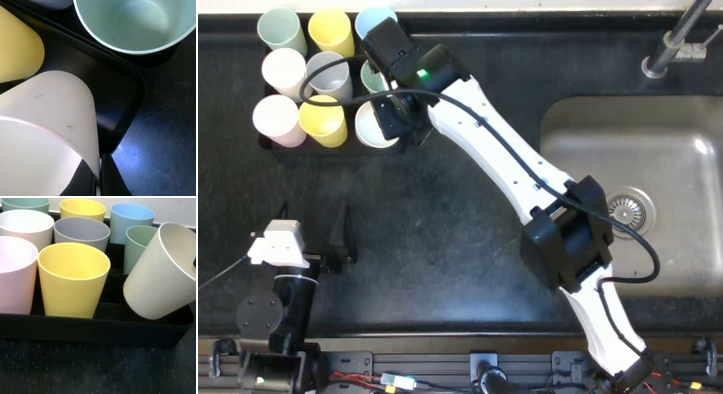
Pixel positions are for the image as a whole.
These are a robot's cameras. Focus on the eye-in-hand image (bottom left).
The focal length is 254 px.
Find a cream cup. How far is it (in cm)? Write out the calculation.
Location: (167, 275)
Edges: (147, 246), (187, 303)
Size in the image = sqrt((187 - 147)^2 + (303 - 246)^2) = 70 px
Physical size: about 6.6 cm
Distance from the camera = focal length * physical size / size in the image = 254 * 6.6 / 70 = 23.9 cm
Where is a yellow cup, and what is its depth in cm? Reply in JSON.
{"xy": [73, 280], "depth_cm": 23.3}
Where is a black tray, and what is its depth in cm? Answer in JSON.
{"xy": [69, 328], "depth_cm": 26.4}
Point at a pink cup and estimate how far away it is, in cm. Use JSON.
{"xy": [0, 276], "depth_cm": 22.8}
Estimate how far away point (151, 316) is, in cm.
27.1
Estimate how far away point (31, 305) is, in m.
0.294
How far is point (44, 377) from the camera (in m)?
0.243
